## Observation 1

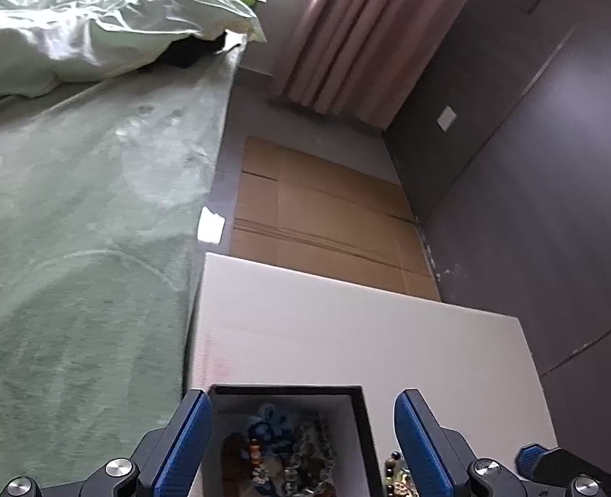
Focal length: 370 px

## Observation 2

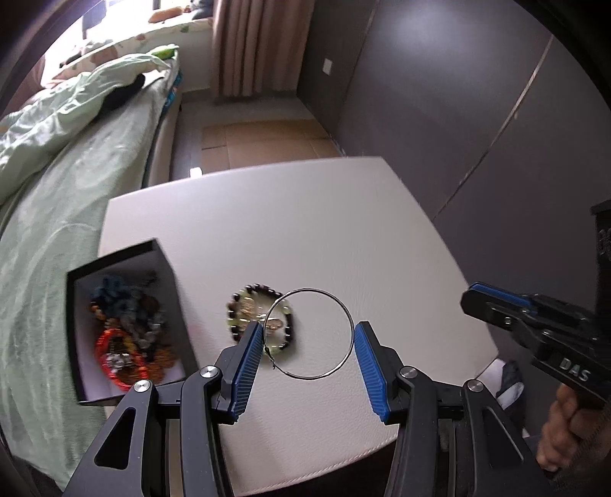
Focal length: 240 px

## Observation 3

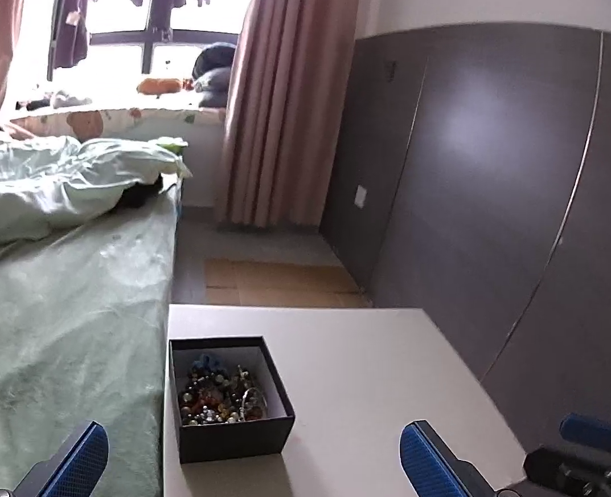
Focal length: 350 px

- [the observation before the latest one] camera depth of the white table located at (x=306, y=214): 10.8 inches
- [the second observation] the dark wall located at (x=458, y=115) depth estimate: 18.1 inches
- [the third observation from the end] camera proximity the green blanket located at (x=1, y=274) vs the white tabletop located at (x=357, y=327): the green blanket
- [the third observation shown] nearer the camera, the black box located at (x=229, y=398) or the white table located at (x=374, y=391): the black box
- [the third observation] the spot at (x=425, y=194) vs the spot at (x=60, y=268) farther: the spot at (x=425, y=194)
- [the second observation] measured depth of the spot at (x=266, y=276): 9.0 inches
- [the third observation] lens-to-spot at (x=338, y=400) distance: 15.1 inches
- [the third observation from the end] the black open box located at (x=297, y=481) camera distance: 7.9 inches
